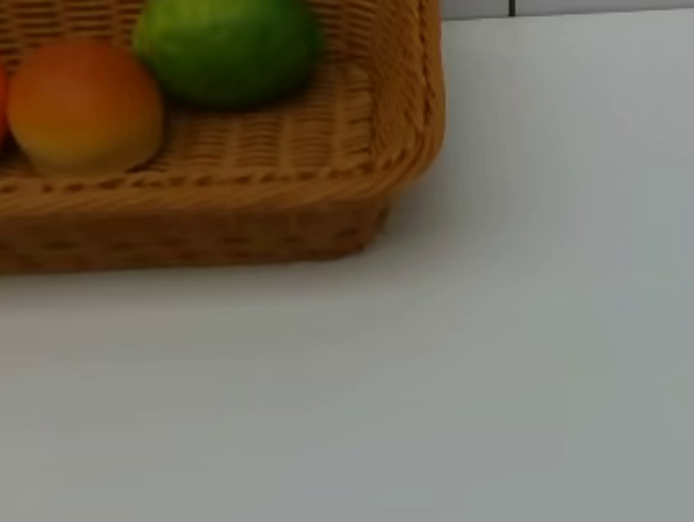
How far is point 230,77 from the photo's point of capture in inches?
22.86

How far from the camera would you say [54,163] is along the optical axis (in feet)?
1.836

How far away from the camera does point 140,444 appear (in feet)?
1.584

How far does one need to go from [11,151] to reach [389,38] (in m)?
0.184

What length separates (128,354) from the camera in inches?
20.45

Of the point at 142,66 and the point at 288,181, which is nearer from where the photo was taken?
the point at 288,181

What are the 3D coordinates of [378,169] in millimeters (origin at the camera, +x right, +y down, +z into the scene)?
(12, -35, 485)

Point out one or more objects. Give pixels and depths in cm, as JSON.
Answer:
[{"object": "tan basket", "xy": [107, 202], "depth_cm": 48.7}]

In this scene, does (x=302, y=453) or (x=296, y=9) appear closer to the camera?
(x=302, y=453)

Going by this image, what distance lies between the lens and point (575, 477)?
0.447 metres

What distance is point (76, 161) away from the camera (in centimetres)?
55.5

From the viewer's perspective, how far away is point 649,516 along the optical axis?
1.413ft

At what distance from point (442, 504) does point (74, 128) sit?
0.767 ft

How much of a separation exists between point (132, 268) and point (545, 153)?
0.198 meters

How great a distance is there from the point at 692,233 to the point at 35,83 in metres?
0.293

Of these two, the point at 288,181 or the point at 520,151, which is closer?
the point at 288,181

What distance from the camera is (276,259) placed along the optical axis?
54.3 centimetres

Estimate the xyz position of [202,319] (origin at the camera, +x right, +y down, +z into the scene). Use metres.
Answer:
(-0.061, 0.025, 0.530)
